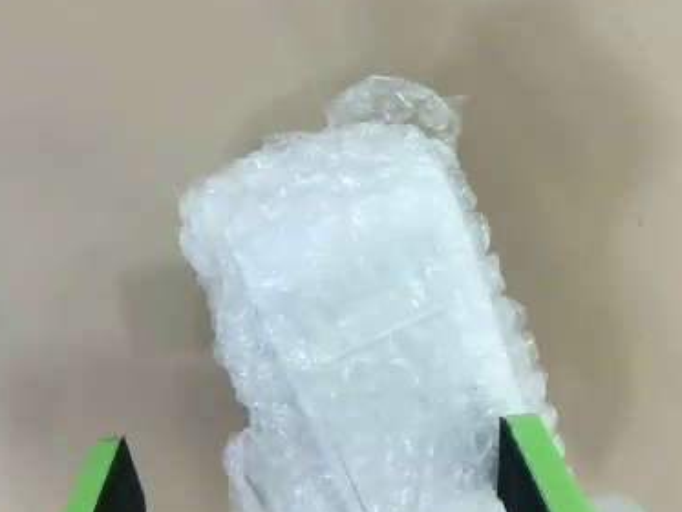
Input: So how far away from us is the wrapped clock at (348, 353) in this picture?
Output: 12.8 centimeters
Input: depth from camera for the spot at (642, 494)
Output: 22.7 centimeters
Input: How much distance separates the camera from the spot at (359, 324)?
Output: 12.8 centimeters
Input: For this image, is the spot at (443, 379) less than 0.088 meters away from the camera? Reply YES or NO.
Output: NO
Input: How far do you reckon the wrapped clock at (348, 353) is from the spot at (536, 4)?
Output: 12.6 centimeters
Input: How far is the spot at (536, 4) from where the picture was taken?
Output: 18.6 centimeters
